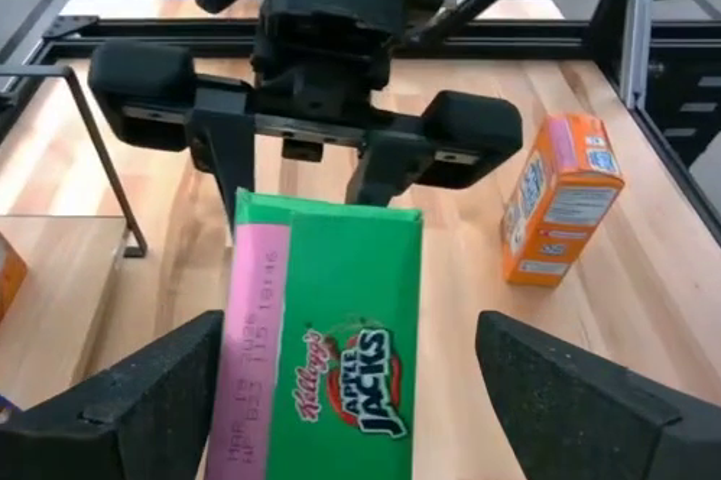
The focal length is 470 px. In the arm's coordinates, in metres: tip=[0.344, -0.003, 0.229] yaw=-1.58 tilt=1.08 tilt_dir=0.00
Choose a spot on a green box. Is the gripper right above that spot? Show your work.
Green box: at (321, 362)
Going straight down, the gripper lands at: (353, 330)
Gap right in the image ~ -0.008 m
Gap up in the image ~ -0.018 m
Image right, in the arm's axes = (cos(yaw), sin(yaw)) = (cos(-1.58), sin(-1.58)) = (-0.009, -1.000)
Image up, in the arm's axes = (-sin(yaw), cos(yaw)) = (1.000, -0.009)
Move = gap right * image right + gap up * image up = -0.008 * (-0.009, -1.000) + (-0.018) * (1.000, -0.009) = (-0.018, 0.008) m
New position = tip + move = (0.344, -0.003) + (-0.018, 0.008) = (0.326, 0.005) m
Length of the move = sqrt((-0.018)**2 + 0.008**2) = 0.01970 m
Lined up (within 0.02 m)? 0.01970 < 0.02, so yes
